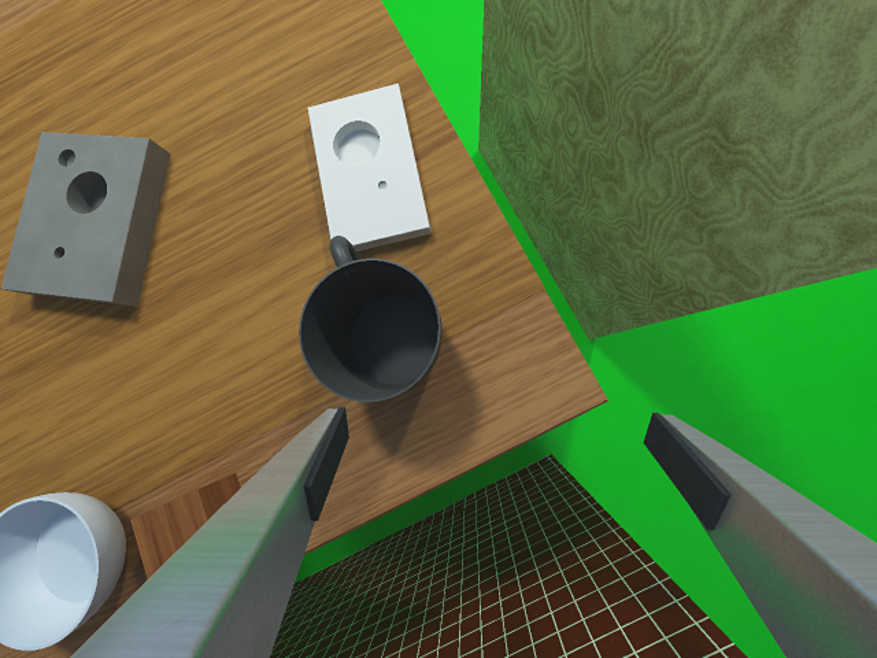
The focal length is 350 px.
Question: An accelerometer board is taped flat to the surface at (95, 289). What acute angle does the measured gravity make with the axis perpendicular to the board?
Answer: approximately 0 deg

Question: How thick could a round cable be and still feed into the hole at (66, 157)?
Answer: approximately 1.4 cm

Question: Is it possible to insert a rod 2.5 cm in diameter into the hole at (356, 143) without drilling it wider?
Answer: yes

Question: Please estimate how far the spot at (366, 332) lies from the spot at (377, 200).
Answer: approximately 9.4 cm

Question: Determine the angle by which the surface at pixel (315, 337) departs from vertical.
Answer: approximately 3 deg

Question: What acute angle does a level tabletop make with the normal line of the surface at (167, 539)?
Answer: approximately 90 deg

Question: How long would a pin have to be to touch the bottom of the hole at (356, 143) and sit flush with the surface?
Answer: approximately 1.0 cm

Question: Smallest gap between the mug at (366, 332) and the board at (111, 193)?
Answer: approximately 16.7 cm

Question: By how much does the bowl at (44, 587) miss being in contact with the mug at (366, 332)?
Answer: approximately 18.3 cm

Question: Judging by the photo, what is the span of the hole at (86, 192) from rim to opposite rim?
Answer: approximately 3.4 cm

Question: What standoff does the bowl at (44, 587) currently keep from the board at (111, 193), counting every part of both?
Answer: approximately 13.0 cm

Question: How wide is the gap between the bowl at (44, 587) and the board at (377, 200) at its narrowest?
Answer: approximately 22.9 cm

